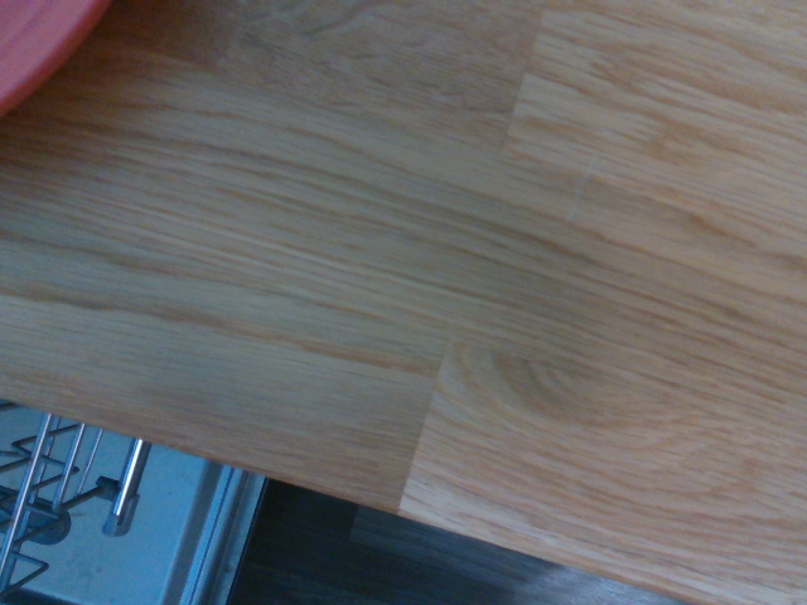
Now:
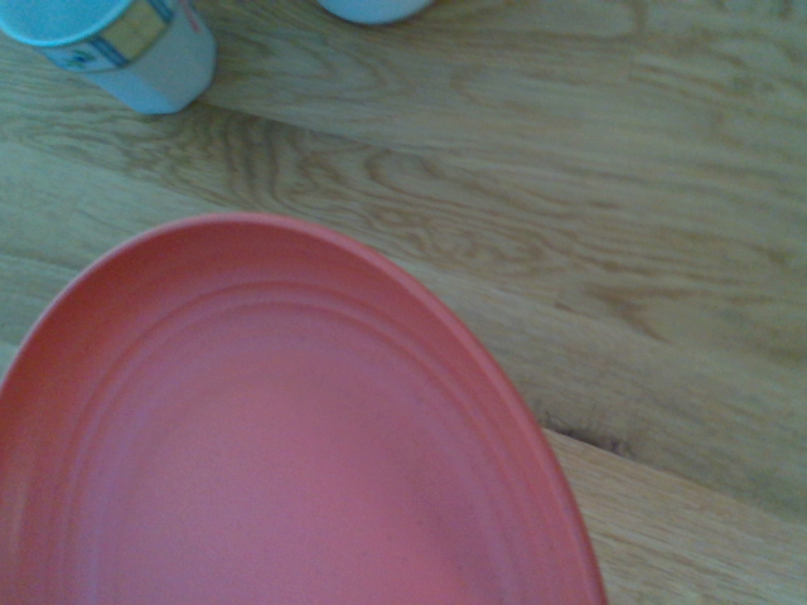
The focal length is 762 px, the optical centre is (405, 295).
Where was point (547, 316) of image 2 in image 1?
out of view
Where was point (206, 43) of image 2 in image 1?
out of view
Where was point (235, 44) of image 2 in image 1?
out of view
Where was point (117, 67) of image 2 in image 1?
out of view
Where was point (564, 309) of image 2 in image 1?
out of view
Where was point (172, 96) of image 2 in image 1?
out of view
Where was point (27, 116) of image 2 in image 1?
out of view
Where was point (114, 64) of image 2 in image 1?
out of view
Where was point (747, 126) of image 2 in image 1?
out of view
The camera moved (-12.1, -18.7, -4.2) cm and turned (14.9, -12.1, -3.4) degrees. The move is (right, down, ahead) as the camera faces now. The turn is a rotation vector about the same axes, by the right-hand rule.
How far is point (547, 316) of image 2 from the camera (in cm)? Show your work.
In image 1: out of view, so can't triangulate
Depth by eye: about 32.6 cm
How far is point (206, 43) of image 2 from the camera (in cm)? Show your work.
In image 1: out of view, so can't triangulate
Depth by eye: about 38.1 cm
